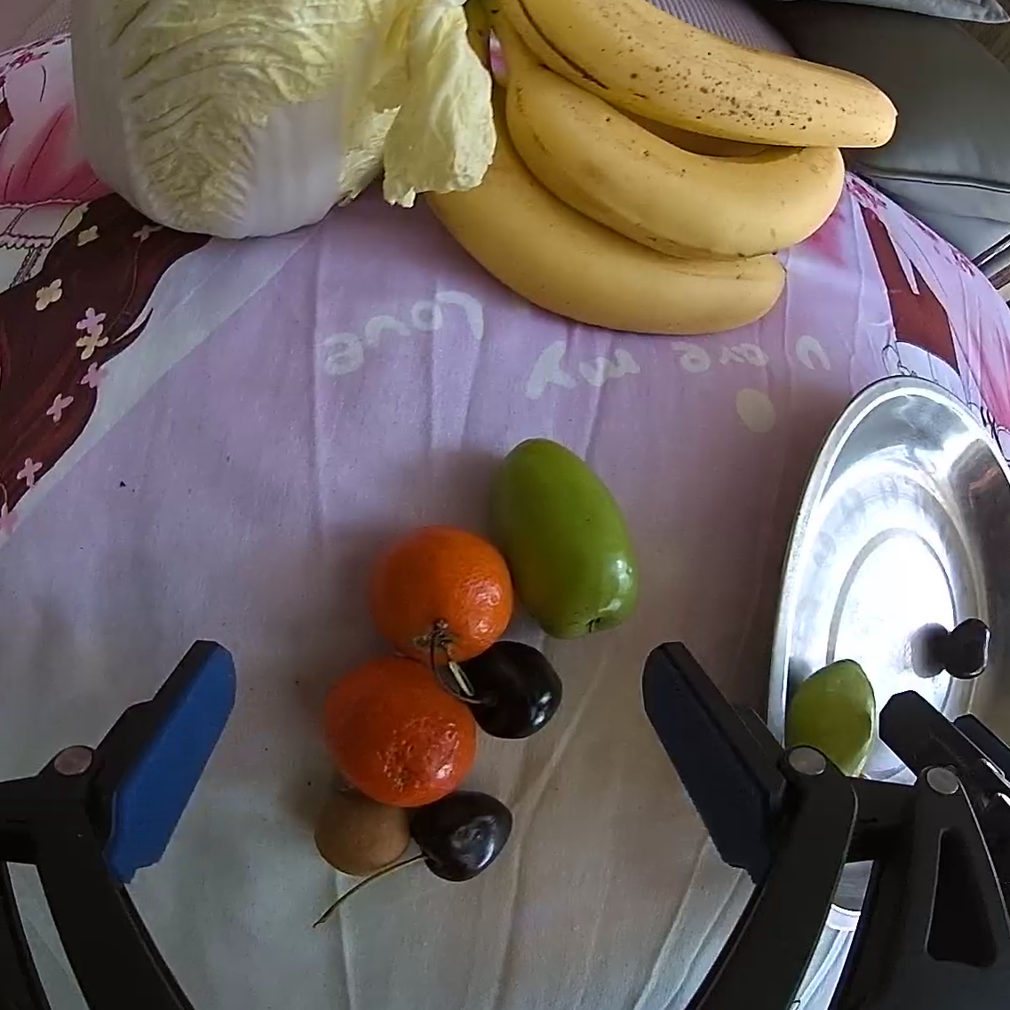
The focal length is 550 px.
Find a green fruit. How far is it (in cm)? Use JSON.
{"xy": [559, 527], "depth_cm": 13.9}
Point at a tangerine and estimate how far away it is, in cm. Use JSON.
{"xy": [401, 735], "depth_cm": 11.7}
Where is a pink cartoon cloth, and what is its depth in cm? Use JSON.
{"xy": [115, 439], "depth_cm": 15.4}
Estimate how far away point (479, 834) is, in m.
0.13
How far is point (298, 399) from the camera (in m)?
0.16
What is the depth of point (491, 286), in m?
0.18
